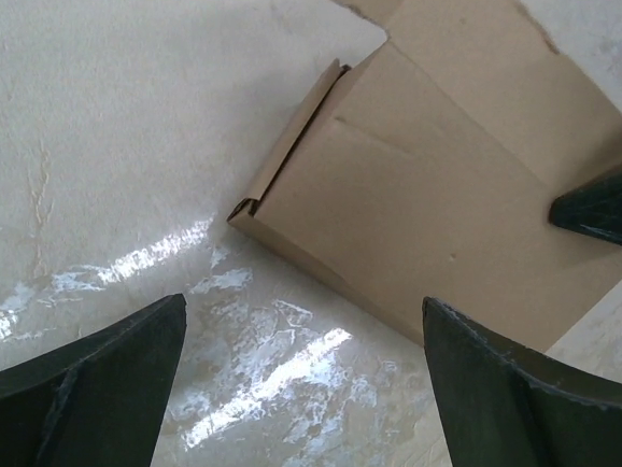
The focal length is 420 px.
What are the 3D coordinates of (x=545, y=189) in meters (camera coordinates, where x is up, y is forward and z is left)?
(0.020, 0.190, -0.109)

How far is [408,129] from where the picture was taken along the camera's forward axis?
0.176 m

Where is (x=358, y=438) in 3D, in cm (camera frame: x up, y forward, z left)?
(-12.0, 24.1, -2.8)

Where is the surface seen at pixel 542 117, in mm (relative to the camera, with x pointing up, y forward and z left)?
(51, 182, -103)

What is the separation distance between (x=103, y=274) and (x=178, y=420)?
79mm

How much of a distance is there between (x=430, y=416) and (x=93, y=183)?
0.238m

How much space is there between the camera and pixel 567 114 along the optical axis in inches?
7.21

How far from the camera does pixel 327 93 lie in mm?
206

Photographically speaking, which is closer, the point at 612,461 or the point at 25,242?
the point at 612,461

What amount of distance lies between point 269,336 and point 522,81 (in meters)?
0.174

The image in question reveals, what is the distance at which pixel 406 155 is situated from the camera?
7.05 inches

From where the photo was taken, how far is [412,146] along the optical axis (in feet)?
0.584

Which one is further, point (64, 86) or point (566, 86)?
point (64, 86)

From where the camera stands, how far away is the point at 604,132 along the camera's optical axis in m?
0.189

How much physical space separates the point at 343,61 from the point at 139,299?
19.2 centimetres

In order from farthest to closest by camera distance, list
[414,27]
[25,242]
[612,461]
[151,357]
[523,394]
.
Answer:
[25,242] > [414,27] > [151,357] > [523,394] > [612,461]

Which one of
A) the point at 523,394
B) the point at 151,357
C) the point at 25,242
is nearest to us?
the point at 523,394

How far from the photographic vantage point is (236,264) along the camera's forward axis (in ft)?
0.747

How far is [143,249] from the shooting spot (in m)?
0.211

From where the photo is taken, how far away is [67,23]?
0.211m

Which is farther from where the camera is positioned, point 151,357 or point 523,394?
point 151,357

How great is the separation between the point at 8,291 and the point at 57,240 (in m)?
0.029
